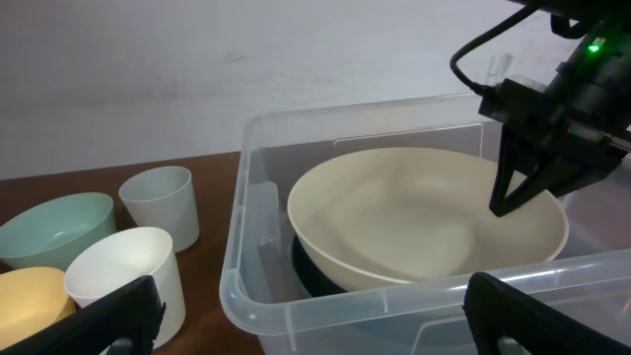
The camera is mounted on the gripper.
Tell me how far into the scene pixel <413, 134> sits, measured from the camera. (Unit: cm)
about 39.3 cm
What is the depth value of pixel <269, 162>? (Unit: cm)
about 37.9 cm
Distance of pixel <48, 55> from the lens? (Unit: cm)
about 52.1 cm
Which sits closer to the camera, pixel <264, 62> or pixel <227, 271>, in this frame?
pixel <227, 271>
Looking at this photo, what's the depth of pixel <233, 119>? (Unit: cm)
about 60.3 cm
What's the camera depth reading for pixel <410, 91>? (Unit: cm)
about 61.6 cm
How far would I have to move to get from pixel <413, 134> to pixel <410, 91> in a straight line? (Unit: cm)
about 25.8 cm
